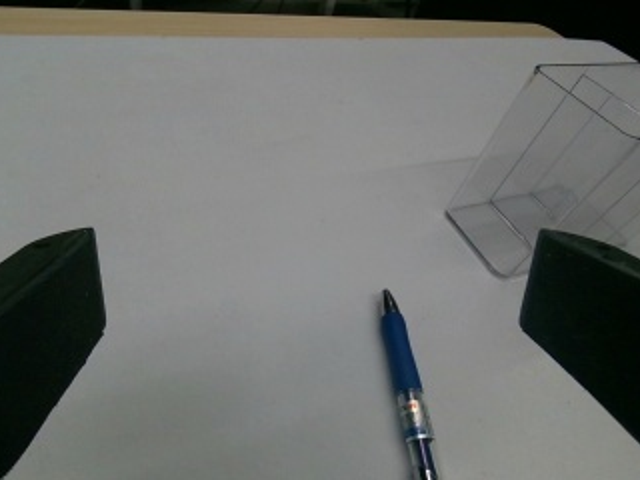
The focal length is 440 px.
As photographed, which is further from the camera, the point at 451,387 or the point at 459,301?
the point at 459,301

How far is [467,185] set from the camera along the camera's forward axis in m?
0.279

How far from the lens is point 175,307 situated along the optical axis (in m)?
0.199

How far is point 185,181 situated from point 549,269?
21.1 cm

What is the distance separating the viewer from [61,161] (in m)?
0.241

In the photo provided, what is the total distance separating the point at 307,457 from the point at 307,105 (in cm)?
25.7

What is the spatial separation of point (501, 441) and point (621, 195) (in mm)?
140

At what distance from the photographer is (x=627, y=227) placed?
0.289m

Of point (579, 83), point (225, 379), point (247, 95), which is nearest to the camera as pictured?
point (225, 379)

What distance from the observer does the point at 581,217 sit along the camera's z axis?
0.786ft

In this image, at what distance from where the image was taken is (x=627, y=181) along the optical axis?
0.223 metres

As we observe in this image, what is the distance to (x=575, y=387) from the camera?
227 millimetres

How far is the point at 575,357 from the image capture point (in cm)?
8.9

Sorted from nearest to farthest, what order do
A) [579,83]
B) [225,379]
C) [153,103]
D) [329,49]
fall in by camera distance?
[225,379], [579,83], [153,103], [329,49]

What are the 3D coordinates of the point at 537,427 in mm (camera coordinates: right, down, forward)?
(99, 86, 207)

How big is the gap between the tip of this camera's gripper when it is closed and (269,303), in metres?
0.105

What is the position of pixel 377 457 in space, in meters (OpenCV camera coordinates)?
(0.023, 0.088, 0.179)

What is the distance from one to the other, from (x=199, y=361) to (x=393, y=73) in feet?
1.085

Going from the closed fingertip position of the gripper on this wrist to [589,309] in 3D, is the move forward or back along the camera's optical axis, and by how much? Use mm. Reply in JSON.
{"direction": "back", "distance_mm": 29}

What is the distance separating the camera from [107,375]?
17.1 cm

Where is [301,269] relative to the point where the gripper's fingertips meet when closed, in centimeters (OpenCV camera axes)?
(-1.1, 0.8, 11.9)

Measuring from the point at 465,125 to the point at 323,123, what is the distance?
12.9cm

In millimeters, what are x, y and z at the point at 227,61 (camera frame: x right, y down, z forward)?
(-79, -150, 358)

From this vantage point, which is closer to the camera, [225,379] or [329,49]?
[225,379]

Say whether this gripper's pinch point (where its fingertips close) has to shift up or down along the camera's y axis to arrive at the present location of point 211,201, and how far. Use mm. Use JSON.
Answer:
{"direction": "up", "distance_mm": 30}

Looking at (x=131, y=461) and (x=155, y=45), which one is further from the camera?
(x=155, y=45)

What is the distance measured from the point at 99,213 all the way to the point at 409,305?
0.567 ft
